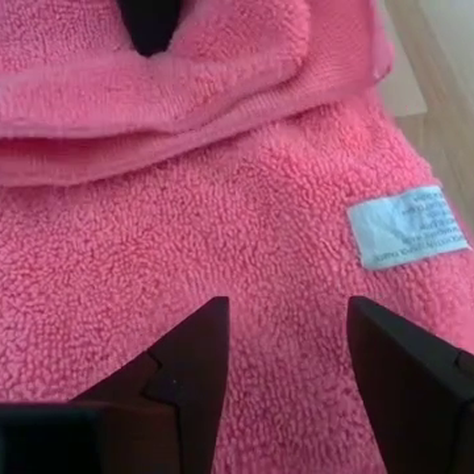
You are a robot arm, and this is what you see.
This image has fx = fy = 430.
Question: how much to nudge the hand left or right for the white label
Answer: For the white label: 3.1 centimeters to the right.

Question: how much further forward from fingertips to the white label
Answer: The white label: 1.5 centimeters.

